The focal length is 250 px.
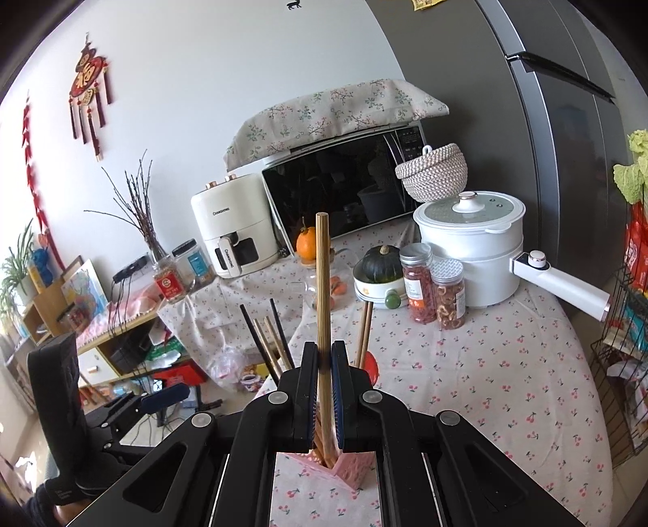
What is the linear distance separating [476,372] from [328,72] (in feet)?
3.44

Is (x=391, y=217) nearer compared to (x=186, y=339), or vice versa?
(x=391, y=217)

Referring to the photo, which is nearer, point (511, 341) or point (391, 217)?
point (511, 341)

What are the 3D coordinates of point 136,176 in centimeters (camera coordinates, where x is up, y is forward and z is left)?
(45.3, 74.1, 78.8)

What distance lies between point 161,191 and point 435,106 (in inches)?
39.77

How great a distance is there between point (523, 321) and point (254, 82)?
1101mm

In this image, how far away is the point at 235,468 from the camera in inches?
1.79

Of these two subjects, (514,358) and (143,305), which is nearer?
(514,358)

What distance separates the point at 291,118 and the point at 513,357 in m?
0.67

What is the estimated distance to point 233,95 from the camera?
2.289ft

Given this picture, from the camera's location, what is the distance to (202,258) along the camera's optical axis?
29.30 inches

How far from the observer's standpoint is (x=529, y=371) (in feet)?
0.89

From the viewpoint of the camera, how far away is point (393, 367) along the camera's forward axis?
0.40m

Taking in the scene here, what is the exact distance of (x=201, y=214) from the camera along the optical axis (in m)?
0.66

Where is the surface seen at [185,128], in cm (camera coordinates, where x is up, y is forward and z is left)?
(61.5, 71.9, 55.0)

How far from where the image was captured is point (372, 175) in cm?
60.9

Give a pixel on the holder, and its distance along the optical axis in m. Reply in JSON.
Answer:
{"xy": [352, 466], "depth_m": 0.220}

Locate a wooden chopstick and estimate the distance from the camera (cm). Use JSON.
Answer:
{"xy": [323, 292], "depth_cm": 11.3}

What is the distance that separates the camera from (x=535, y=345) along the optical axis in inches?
11.81
